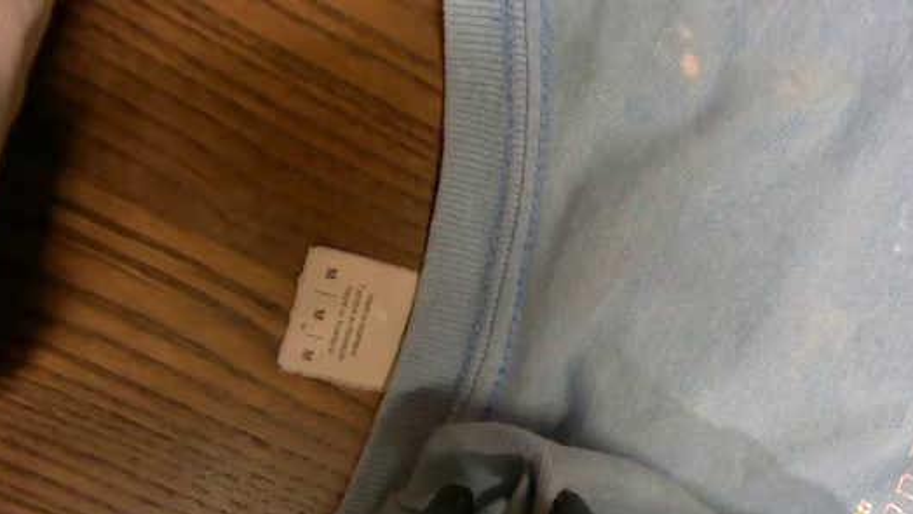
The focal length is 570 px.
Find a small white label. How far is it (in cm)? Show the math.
Pixel: (356, 293)
Edges: (331, 381), (364, 258)
Size in the image = sqrt((364 - 331)^2 + (381 - 258)^2) = 127 px
Physical size: about 2.7 cm
Depth = focal length * physical size / size in the image = 570 * 2.7 / 127 = 12.1 cm
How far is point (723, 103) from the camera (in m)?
0.12
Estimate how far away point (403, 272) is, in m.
0.12
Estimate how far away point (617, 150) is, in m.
0.12
